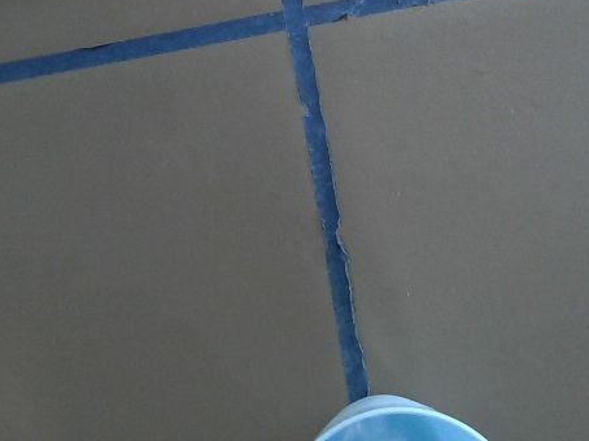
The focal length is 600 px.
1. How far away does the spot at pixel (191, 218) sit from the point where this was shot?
11 inches.
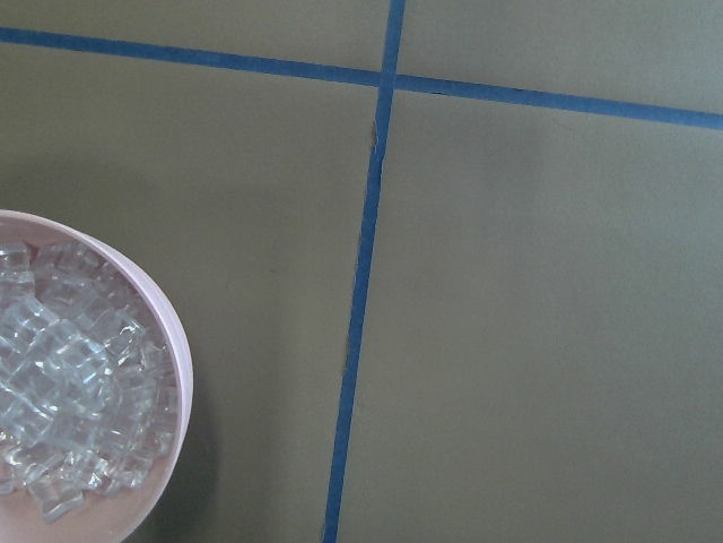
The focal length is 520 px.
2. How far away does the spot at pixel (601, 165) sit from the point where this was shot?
14 inches.
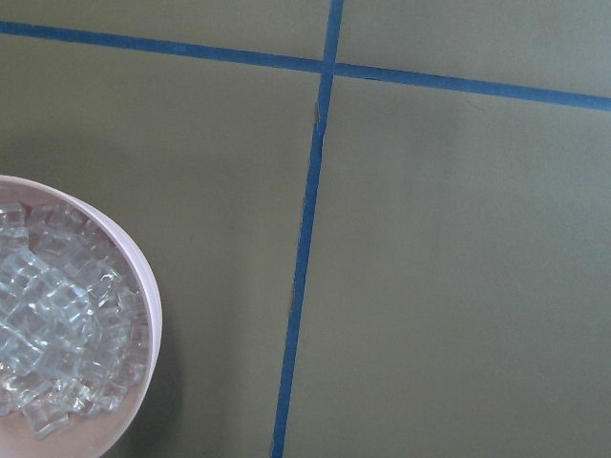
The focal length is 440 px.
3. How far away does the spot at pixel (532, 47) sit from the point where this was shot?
14 inches.
